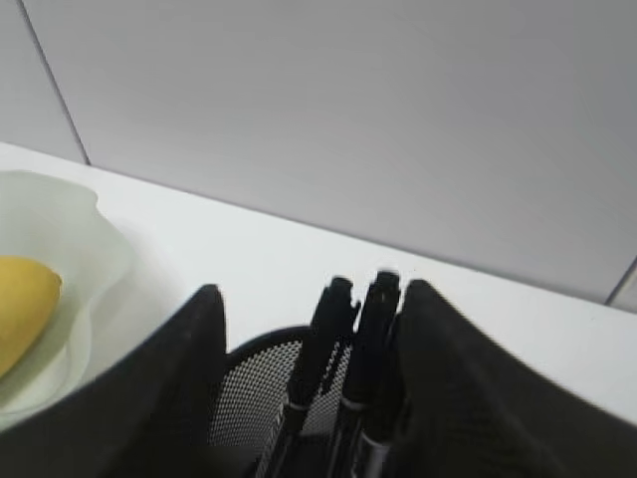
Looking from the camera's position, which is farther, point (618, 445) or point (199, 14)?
point (199, 14)

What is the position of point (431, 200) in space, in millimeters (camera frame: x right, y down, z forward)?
(67, -12, 295)

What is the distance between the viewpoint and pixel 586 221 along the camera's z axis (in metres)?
0.265

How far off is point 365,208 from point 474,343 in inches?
9.09

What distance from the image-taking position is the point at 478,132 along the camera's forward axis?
10.06 inches

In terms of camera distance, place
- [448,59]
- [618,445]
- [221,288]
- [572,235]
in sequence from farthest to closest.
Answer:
[221,288] > [572,235] > [448,59] > [618,445]

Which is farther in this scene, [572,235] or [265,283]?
[265,283]

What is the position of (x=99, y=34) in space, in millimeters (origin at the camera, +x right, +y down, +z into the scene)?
(-140, -118, 311)

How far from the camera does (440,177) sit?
28.3 cm

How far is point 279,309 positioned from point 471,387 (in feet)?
0.728

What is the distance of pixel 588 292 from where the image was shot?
0.288m

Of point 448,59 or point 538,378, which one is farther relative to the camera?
point 448,59

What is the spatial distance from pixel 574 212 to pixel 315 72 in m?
0.159

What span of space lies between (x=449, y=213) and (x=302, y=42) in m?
0.131

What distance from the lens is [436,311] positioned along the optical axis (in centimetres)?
10.2

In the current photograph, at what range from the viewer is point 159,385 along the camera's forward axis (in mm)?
76

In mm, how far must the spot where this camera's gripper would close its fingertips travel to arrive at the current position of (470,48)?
168

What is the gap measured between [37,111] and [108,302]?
7.32 inches

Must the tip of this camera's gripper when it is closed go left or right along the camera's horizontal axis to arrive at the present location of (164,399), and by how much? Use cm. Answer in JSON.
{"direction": "left", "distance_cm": 2.2}

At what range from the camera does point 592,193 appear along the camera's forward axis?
0.253 m

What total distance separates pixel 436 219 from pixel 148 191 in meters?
0.216

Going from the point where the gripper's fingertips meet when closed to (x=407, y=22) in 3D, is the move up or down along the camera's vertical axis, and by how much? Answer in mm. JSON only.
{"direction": "up", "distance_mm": 120}

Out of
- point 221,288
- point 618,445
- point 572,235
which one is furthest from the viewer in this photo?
point 221,288

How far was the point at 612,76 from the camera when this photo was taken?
0.215 meters

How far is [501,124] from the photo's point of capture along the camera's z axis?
0.248 m

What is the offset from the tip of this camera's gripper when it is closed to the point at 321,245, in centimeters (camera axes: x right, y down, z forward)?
(0.2, -0.9, 21.0)

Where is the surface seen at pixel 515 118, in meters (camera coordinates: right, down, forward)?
(0.096, -0.051, 0.243)
